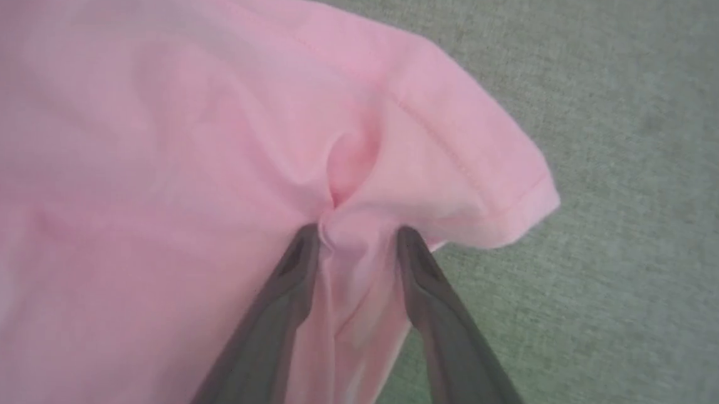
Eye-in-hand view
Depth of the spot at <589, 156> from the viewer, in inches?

around 4.1 inches

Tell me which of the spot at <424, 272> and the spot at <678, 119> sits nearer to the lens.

the spot at <424, 272>

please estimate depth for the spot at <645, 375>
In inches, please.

around 3.9 inches

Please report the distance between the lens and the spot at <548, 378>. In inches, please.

around 3.8 inches

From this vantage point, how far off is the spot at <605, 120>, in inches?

around 4.2 inches

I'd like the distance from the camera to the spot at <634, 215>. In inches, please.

around 4.1 inches

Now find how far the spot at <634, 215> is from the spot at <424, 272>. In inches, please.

around 3.1 inches

